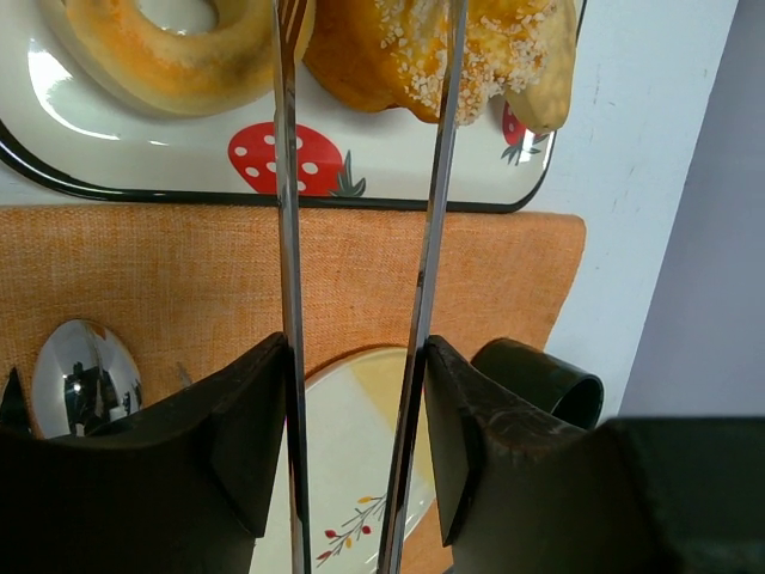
Query: Should the hand be moved left or right to match up with the donut at (173, 48)?
Result: Left.
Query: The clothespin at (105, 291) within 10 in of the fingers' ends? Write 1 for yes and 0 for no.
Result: No clothespin in this image.
